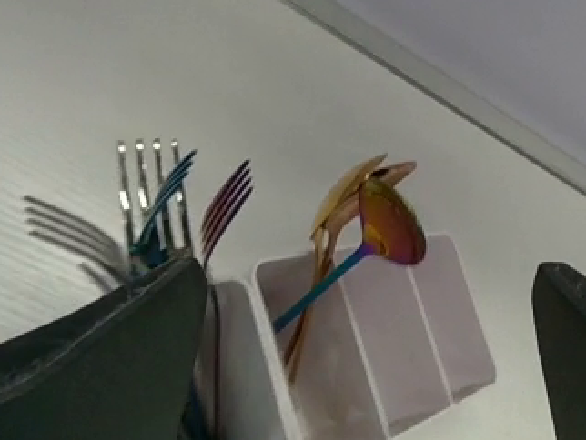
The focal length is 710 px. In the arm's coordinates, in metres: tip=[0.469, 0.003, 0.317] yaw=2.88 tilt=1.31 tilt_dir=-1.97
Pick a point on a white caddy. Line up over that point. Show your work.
White caddy: at (412, 357)
Spot straight below the gripper: (149, 406)
Error right in the picture ≈ 0.117 m
Error up in the picture ≈ 0.023 m
Picture right, in the arm's axes = (cos(yaw), sin(yaw)) = (cos(2.88), sin(2.88)) = (-0.966, 0.259)
Picture up, in the arm's axes = (-sin(yaw), cos(yaw)) = (-0.259, -0.966)
Move = error right · picture right + error up · picture up = 0.117 · (-0.966, 0.259) + 0.023 · (-0.259, -0.966) = (-0.119, 0.008) m
Target = tip + move = (0.469, 0.003) + (-0.119, 0.008) = (0.350, 0.011) m
Distance to move = √((-0.119)² + 0.008²) = 0.119 m
Lined up to begin with (within 0.02 m)? 0.119 ≥ 0.02, so no
